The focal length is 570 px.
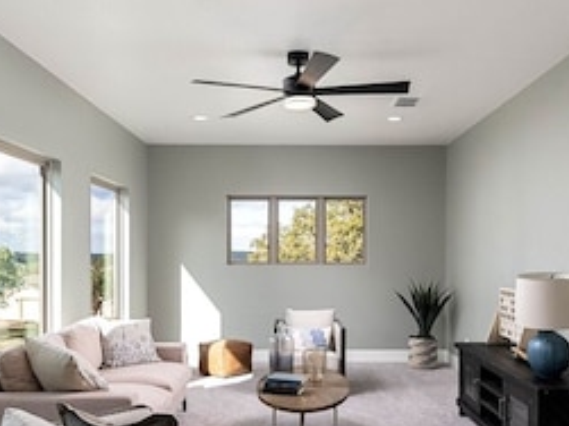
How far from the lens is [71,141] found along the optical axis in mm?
4993

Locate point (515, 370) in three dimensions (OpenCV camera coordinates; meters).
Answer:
(1.58, 1.09, 3.74)

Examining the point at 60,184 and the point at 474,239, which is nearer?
the point at 60,184

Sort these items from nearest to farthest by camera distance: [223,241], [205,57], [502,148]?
[205,57]
[502,148]
[223,241]

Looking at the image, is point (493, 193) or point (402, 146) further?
point (402, 146)

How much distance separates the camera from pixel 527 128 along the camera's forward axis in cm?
492

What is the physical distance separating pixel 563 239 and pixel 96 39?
3.58 metres

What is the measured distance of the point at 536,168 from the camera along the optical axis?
186 inches

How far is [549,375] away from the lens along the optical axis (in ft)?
11.4

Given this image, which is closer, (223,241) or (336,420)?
(336,420)

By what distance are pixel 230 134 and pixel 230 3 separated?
11.4ft

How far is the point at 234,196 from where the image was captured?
741cm

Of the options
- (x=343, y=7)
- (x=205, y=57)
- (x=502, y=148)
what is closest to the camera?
(x=343, y=7)

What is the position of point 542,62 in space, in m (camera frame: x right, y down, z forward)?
(1.96, -1.11, 4.36)

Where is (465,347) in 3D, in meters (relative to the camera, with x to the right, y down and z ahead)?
(1.57, 1.19, 4.76)

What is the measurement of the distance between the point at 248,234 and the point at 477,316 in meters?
3.04

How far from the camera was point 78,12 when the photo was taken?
3503 millimetres

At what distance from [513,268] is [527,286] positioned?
167 cm

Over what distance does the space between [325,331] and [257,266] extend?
5.43 ft

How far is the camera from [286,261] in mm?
7403

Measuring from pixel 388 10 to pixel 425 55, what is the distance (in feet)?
2.76

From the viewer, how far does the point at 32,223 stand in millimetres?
4563

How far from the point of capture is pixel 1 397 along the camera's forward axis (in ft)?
10.1
